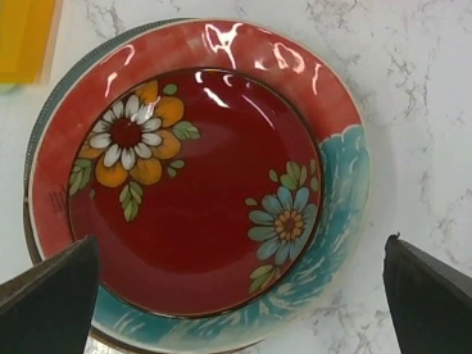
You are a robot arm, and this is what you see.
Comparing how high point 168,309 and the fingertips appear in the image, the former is lower.
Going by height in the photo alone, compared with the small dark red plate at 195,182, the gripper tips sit lower.
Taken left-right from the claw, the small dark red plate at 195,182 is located 3.0 cm to the left.
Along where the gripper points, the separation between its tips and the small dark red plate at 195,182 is 12.7 cm.
